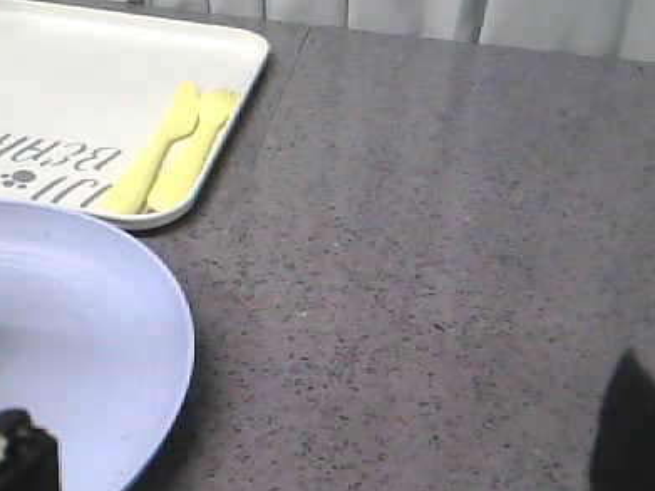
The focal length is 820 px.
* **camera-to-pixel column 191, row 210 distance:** 18.9 inches.
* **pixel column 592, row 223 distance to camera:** 19.6 inches.
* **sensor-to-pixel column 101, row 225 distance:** 16.1 inches.
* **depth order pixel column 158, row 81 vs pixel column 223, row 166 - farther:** Pixel column 158, row 81.
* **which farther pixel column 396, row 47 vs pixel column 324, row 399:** Pixel column 396, row 47.
